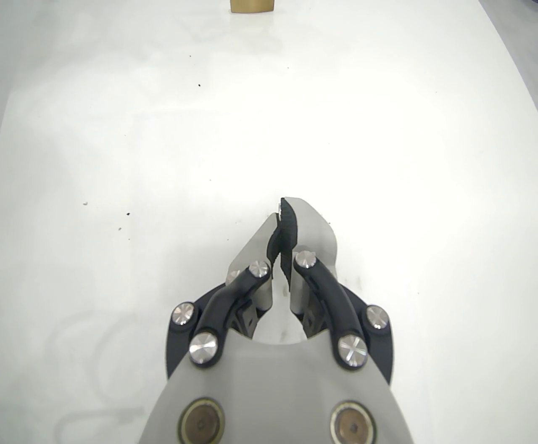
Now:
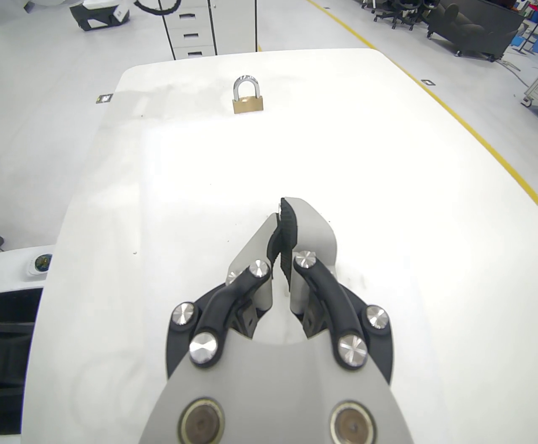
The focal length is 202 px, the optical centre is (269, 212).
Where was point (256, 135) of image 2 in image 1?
[260, 37]
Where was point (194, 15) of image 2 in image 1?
out of view
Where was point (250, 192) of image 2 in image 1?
[244, 130]
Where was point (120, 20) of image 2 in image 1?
out of view
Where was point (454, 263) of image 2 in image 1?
[478, 257]
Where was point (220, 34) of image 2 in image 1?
out of view
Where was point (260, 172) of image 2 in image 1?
[261, 99]
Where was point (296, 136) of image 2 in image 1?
[320, 48]
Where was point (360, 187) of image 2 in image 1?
[395, 141]
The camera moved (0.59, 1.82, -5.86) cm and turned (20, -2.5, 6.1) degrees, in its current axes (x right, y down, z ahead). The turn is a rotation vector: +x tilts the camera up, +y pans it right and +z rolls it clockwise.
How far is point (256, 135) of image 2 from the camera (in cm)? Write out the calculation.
Match in image 1: (260, 37)
Lens distortion: too large to triangulate
Depth ≈ 29.6 cm
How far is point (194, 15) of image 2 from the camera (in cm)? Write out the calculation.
Match in image 1: out of view, so can't triangulate
Depth ≈ 146.2 cm
